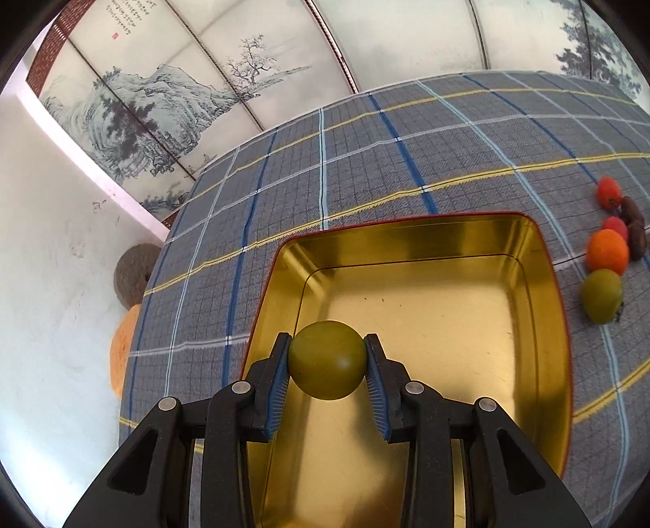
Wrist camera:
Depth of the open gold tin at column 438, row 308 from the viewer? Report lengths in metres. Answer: Roughly 0.157 metres.
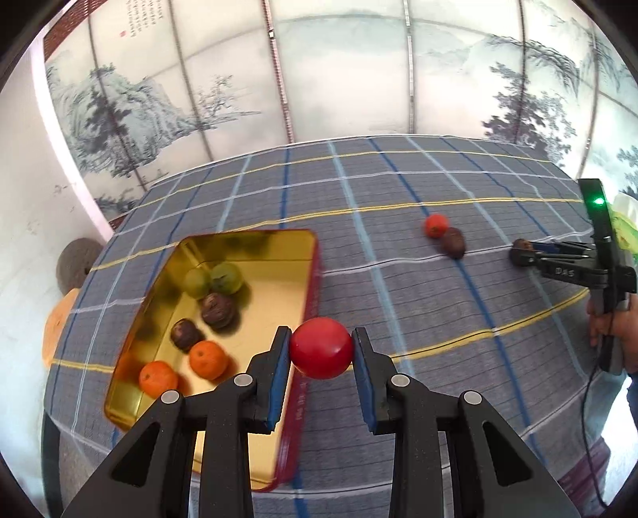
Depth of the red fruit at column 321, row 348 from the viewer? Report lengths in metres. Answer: Roughly 0.100 metres.
